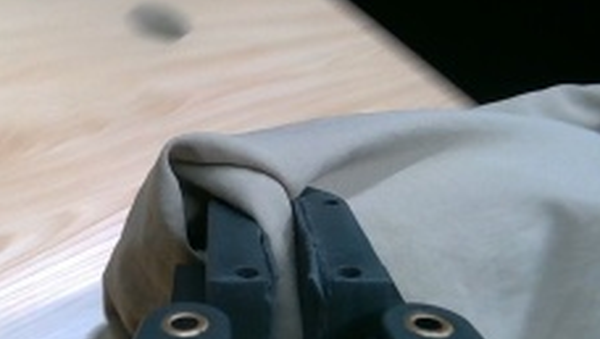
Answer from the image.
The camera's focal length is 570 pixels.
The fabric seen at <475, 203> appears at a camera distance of 17 cm.
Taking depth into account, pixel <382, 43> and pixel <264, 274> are 53 cm apart.
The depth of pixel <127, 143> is 34 cm.
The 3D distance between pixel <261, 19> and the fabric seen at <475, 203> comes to 38 cm.
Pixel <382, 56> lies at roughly 57 cm from the camera.
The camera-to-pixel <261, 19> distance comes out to 52 cm.
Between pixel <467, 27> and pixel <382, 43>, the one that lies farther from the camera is pixel <467, 27>.
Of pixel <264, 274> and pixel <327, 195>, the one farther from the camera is pixel <327, 195>.
